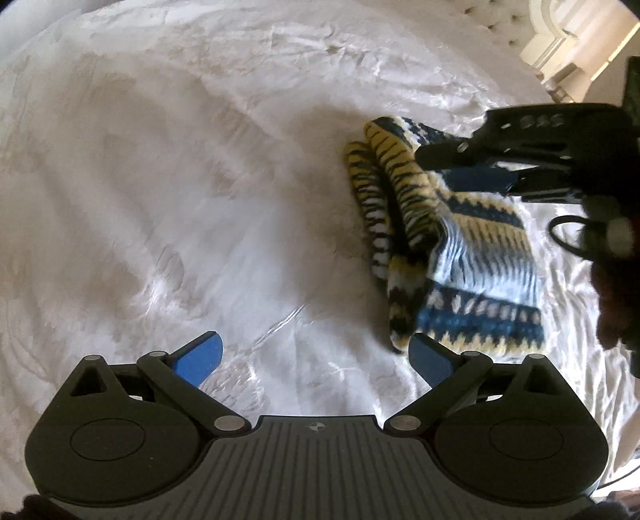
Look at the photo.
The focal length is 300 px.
Compare the depth of the bed located at (160, 200) and the spot at pixel (167, 44). Which is farther?
spot at pixel (167, 44)

Am I right that the spot at pixel (355, 159) is closer to the camera than the knit located at (460, 256), or not?
No

Range to the spot at pixel (528, 341) (inches)? Just the number.
8.9

